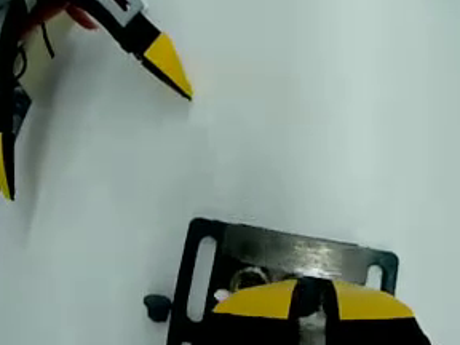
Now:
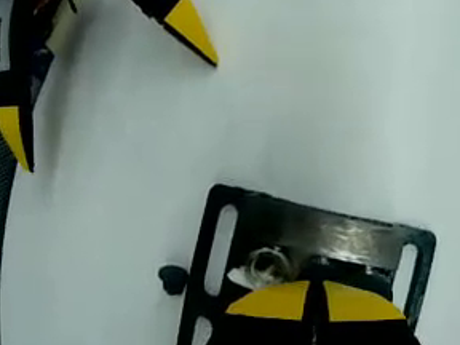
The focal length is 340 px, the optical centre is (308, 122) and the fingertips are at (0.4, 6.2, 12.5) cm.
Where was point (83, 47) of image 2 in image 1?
[61, 84]
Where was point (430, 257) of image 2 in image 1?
[394, 277]
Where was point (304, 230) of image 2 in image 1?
[280, 252]
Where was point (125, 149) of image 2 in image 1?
[105, 182]
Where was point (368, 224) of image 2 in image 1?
[337, 245]
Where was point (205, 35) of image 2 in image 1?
[181, 70]
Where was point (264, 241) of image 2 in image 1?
[245, 262]
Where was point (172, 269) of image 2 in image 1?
[156, 297]
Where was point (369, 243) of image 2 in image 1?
[340, 261]
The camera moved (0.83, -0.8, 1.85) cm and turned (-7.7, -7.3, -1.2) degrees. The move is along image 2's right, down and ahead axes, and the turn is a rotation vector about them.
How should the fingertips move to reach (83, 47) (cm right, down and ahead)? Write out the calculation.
In image 1: (61, 84)
Lens distortion: too large to triangulate
Depth by eye ≈ 23.1 cm
Right of the camera ≈ -18.6 cm
Down from the camera ≈ -6.3 cm
Offset = (right, down, depth) − fingertips = (-18.6, -6.3, 23.1) − (0.4, 6.2, 12.5) = (-19.0, -12.5, 10.6) cm
Between the fingers? no
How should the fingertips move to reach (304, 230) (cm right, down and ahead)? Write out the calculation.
In image 1: (280, 252)
Lens distortion: small
With the camera's turn undone = (280, 252) rotated by (7.7, 7.3, 1.2) degrees = (322, 201)
Shift in y = 201 − 230 = -29 px
Pixels from centre = 201 − 122 = 79 px
Depth = (focal length × move down − pixels from centre × move ahead) / shift = (340 × (-0.8) − 79 × 1.85) / (-29) = (-272 − 146.15) / (-29) = -418.15 / (-29) = 14.4 cm
Right of the camera = (x − centre x) × depth / focal length = (304 − 308) × 14.4 / 340 = -0.2 cm
Down from the camera = (y − centre y) × depth / focal length = (230 − 122) × 14.4 / 340 = 4.6 cm
Offset = (right, down, depth) − fingertips = (-0.2, 4.6, 14.4) − (0.4, 6.2, 12.5) = (-0.6, -1.6, 1.9) cm
Between the fingers? no
